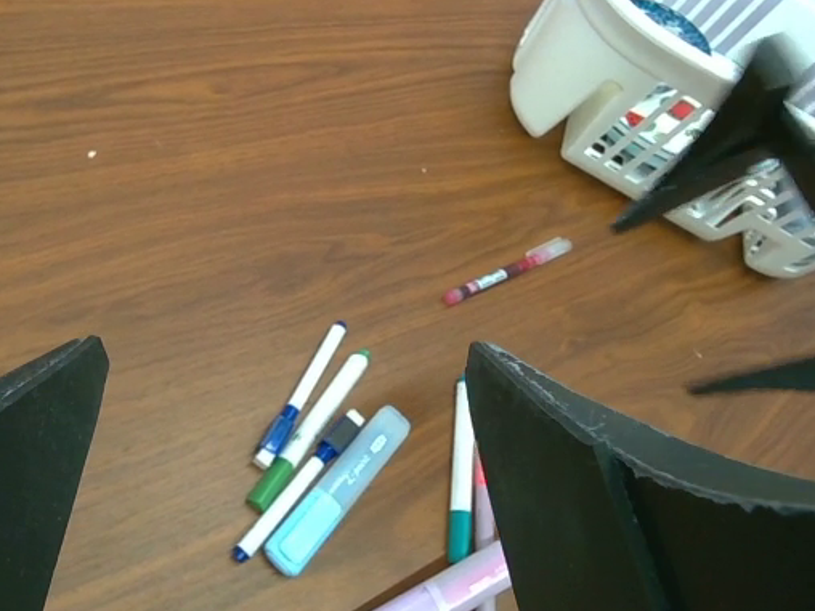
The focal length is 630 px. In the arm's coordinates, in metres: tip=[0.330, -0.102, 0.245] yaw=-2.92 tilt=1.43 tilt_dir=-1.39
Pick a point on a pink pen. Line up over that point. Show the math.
Pink pen: at (427, 608)
Going straight down, the gripper lands at: (175, 527)
Gap right in the picture ≈ 0.137 m
Gap up in the picture ≈ -0.038 m
Picture right, in the arm's axes = (cos(yaw), sin(yaw)) = (cos(-2.92), sin(-2.92)) = (-0.976, -0.220)
Picture up, in the arm's axes = (-sin(yaw), cos(yaw)) = (0.220, -0.976)
Move = gap right · picture right + gap up · picture up = 0.137 · (-0.976, -0.220) + (-0.038) · (0.220, -0.976) = (-0.142, 0.007) m
Target = tip + move = (0.330, -0.102) + (-0.142, 0.007) = (0.188, -0.095) m
Length of the move = √((-0.142)² + 0.007²) = 0.142 m
Lined up to begin with (within 0.02 m)? 0.142 ≥ 0.02, so no
